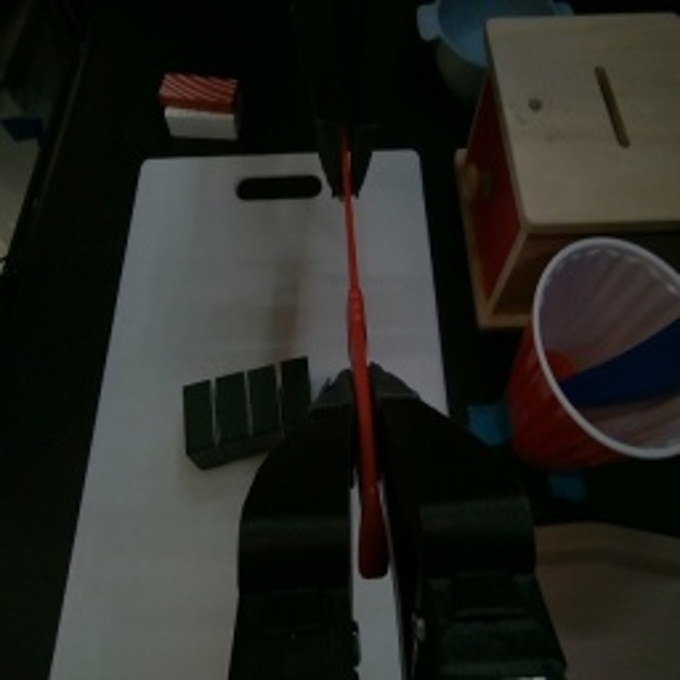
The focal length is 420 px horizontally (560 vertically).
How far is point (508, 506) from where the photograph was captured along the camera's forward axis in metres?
0.073

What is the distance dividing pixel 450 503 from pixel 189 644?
0.266 meters

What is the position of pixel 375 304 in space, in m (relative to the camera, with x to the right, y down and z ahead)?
(0.029, -0.024, 0.361)

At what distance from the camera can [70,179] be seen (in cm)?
41.6

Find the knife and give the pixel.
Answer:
(354, 320)

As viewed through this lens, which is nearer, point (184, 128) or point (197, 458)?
point (197, 458)

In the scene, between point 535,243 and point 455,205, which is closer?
point 535,243

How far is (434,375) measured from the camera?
338mm

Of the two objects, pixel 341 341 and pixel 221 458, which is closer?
pixel 221 458

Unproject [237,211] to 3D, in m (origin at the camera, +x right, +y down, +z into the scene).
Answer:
(-0.101, -0.093, 0.399)

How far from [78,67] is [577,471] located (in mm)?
591

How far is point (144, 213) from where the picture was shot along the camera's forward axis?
15.70 inches

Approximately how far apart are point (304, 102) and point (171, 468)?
0.313 metres

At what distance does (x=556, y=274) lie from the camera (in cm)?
23.7

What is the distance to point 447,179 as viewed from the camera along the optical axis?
0.409m

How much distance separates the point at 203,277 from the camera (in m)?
0.374

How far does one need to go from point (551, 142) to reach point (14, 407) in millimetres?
426

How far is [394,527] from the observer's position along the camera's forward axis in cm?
10.8
